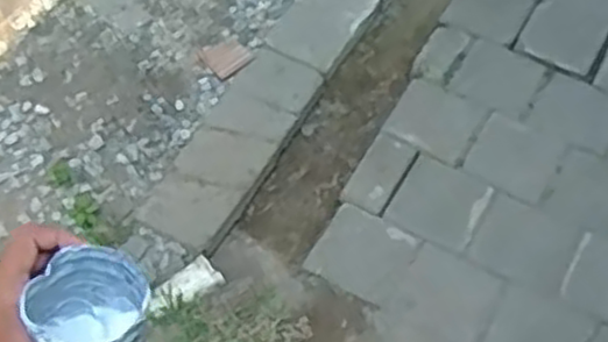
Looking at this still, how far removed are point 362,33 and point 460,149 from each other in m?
0.438

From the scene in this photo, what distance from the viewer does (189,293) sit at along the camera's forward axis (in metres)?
1.747

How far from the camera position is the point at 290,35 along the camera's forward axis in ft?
7.074

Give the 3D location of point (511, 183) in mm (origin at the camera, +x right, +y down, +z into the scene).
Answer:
(481, 29, 1927)

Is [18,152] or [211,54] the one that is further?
[211,54]

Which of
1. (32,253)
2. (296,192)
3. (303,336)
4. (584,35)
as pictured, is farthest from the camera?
(584,35)

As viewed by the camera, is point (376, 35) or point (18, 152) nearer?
point (18, 152)

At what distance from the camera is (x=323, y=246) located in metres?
1.842

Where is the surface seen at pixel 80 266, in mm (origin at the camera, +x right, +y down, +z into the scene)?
(-158, 68, 583)

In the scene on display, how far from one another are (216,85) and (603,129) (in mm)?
939

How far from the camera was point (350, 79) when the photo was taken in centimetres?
220.4

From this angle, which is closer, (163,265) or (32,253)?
(32,253)

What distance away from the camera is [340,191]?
76.20 inches

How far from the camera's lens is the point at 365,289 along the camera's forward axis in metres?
1.787

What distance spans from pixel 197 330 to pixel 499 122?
876mm

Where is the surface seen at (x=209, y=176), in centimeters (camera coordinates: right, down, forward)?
(-22.1, 1.3, 193.4)

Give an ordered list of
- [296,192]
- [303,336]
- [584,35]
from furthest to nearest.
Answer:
[584,35] → [296,192] → [303,336]

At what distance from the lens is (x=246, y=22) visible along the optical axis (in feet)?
7.193

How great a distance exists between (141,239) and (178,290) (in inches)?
6.10

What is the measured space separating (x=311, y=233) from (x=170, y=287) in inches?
13.75

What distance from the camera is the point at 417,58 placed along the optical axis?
2146mm

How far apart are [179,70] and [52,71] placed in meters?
0.302

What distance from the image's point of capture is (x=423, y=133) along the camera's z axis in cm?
200.6
